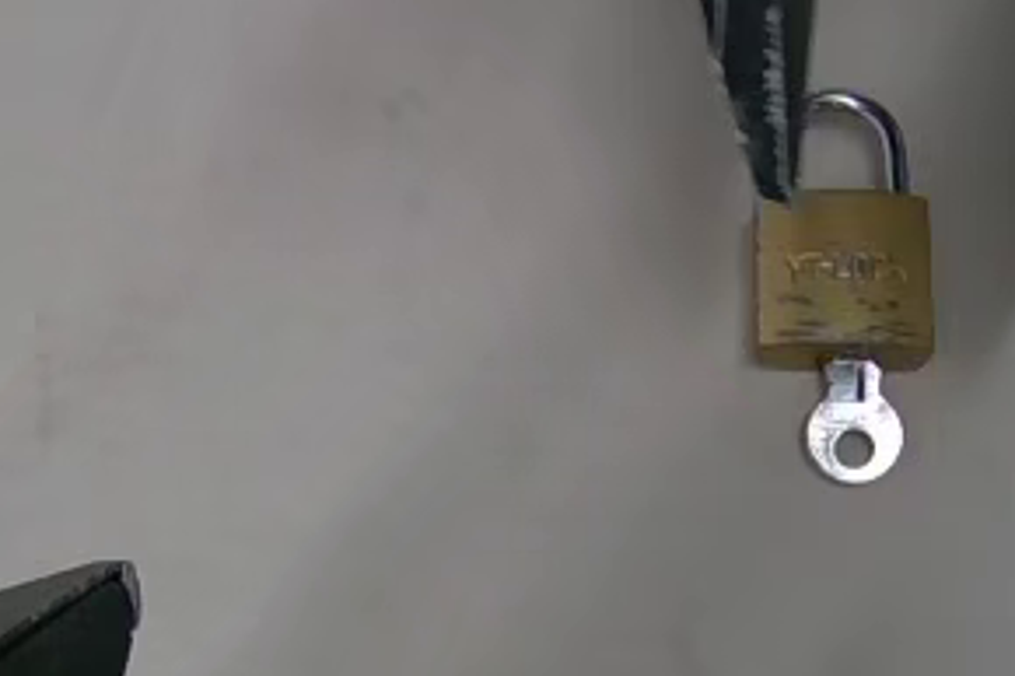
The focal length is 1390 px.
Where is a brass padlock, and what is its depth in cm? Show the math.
Pixel: (845, 257)
Endpoints: (754, 287), (929, 287)
Size in pixels = 929 - 754 = 175 px
Real size: about 2.2 cm
Depth = focal length * real size / size in pixels = 1390 * 2.2 / 175 = 17.5 cm
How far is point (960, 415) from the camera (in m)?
0.184
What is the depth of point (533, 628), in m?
0.181
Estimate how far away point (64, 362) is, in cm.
19.8
